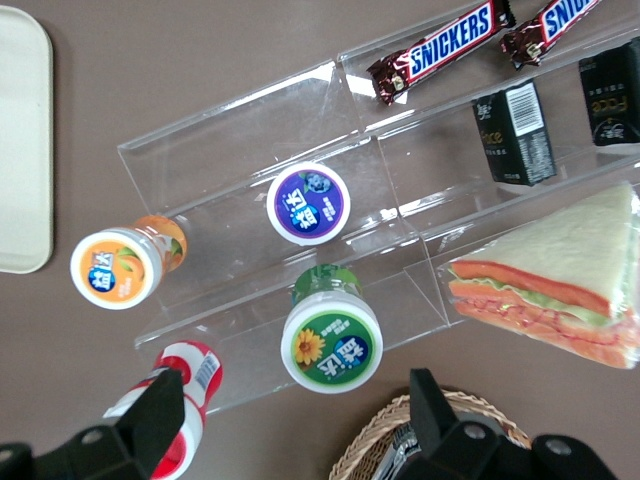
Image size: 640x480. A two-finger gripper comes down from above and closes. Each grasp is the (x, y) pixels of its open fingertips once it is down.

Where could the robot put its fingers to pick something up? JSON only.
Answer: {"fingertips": [[257, 194], [360, 207]]}

